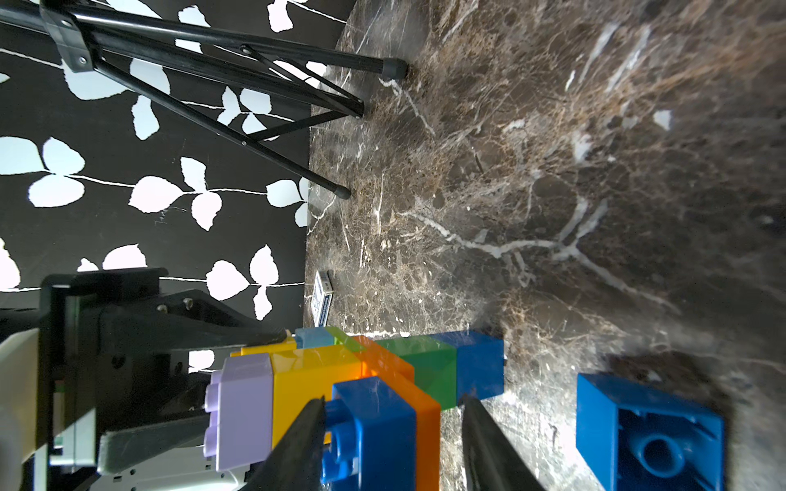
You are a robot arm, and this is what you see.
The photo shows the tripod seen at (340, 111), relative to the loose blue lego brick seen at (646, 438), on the left.
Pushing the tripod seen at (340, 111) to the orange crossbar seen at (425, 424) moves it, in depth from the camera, closer
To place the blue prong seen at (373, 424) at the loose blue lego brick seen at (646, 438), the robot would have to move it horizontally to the right in the image.
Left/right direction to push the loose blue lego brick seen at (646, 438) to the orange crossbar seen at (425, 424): left.
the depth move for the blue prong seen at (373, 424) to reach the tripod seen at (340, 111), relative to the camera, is farther
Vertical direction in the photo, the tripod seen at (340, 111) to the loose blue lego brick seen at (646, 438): down.
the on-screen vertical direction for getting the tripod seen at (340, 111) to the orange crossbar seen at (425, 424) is down
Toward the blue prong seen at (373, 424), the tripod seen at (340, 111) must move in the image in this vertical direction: down.
